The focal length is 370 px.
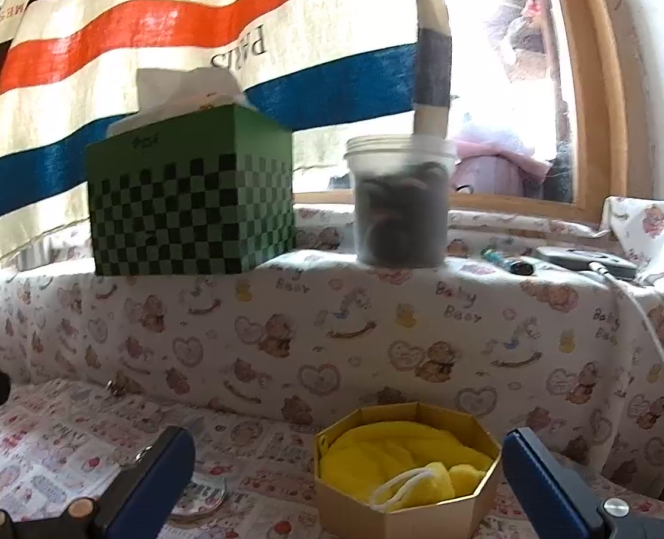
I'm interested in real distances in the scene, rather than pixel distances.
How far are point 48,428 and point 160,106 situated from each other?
1.076 feet

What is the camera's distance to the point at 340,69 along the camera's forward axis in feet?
0.973

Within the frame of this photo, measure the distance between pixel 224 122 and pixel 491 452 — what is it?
297 millimetres

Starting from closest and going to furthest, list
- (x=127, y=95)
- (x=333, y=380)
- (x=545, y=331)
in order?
1. (x=545, y=331)
2. (x=333, y=380)
3. (x=127, y=95)

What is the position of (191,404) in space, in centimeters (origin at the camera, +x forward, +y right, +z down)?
(33.6, -14.7, 13.5)

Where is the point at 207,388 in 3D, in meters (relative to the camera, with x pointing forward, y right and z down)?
(0.328, -0.124, 0.114)

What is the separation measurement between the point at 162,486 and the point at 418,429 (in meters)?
0.213

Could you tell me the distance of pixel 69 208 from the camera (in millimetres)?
331

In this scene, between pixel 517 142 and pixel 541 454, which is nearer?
pixel 541 454

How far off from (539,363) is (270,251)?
0.812ft

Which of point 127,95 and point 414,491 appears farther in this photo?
point 127,95

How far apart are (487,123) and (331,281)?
0.318 meters

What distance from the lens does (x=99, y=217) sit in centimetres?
29.3

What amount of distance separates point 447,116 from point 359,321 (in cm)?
18.5

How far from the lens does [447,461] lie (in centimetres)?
21.3

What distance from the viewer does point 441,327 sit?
259 mm

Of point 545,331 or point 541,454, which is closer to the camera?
point 541,454

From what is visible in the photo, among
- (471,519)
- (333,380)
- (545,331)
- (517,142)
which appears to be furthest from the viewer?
(517,142)

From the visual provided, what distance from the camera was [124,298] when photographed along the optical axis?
33.0 centimetres

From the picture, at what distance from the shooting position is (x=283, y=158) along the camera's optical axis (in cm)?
34.5

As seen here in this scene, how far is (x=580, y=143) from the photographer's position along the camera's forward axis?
1.152 ft

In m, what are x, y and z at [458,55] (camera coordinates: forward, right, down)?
(0.417, 0.166, -0.302)

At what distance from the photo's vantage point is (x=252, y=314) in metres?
0.297
